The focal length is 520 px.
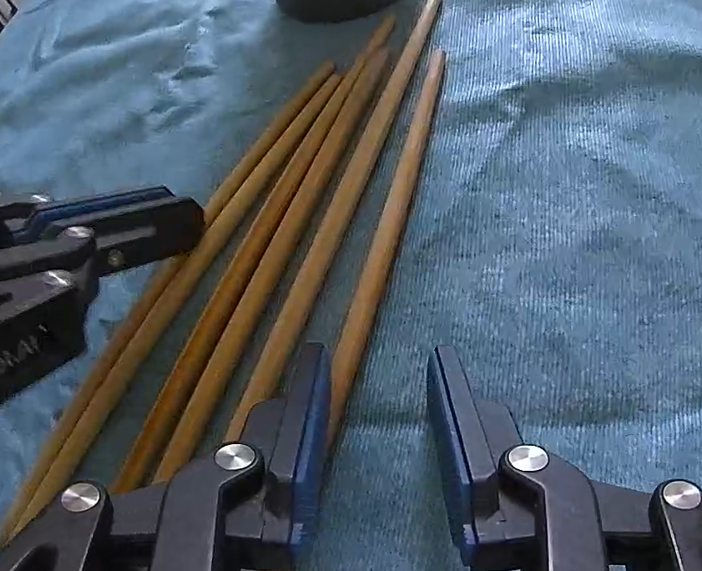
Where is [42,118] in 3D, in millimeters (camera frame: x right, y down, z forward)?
(-185, -93, 252)

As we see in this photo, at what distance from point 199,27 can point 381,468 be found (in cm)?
22.7

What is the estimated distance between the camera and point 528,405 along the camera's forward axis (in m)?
0.122

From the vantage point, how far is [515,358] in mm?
128

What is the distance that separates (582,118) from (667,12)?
73mm

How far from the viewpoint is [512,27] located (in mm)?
174

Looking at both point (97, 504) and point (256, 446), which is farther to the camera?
point (256, 446)

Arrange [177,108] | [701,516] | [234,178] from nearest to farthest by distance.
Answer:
[701,516] < [234,178] < [177,108]

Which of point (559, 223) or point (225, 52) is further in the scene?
point (225, 52)

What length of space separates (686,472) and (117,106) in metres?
0.275

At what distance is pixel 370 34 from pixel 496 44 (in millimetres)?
54

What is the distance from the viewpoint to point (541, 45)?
0.165 meters

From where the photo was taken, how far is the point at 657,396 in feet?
0.365

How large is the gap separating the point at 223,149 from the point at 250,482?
0.145 metres

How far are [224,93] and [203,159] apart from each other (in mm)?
35

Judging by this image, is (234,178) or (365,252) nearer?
(365,252)

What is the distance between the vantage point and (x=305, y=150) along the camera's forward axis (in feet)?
0.565

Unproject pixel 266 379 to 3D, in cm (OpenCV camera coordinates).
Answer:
(-2.4, 2.7, 14.1)

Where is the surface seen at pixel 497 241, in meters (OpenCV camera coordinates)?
(0.042, -0.012, 0.142)

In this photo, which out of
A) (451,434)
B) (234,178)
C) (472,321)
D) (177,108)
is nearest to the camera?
(451,434)

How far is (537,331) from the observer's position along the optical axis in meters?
0.129

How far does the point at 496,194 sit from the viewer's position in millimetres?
148

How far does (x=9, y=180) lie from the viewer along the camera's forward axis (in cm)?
23.7
